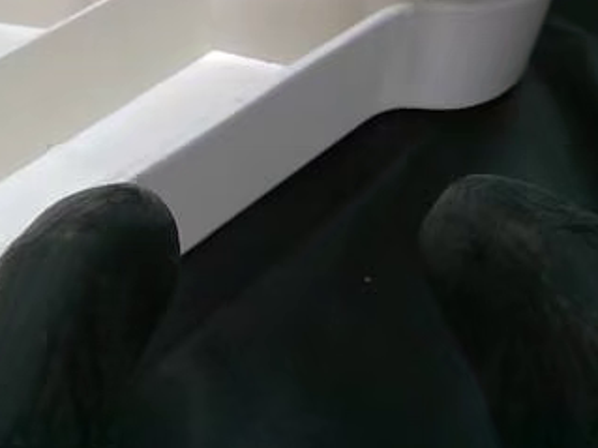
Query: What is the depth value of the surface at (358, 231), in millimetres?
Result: 159
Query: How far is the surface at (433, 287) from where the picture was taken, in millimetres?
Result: 100
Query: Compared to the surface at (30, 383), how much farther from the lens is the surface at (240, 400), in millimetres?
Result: 72
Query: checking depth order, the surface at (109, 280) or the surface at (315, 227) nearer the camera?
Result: surface at (109, 280)
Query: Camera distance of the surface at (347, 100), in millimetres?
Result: 159
